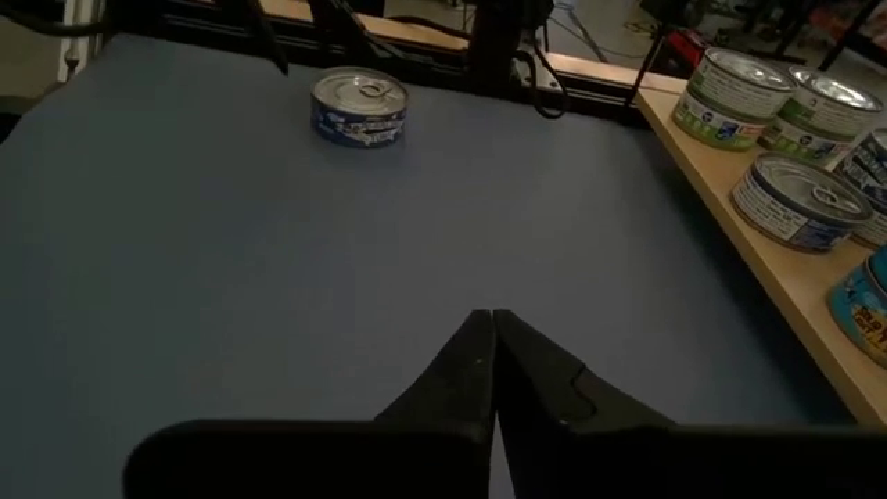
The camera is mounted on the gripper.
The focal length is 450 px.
The blue-labelled tin at (358, 97) has a depth from the camera of 383 mm.
To grasp the blue-labelled tin at (358, 97), the gripper must open about 76 mm.
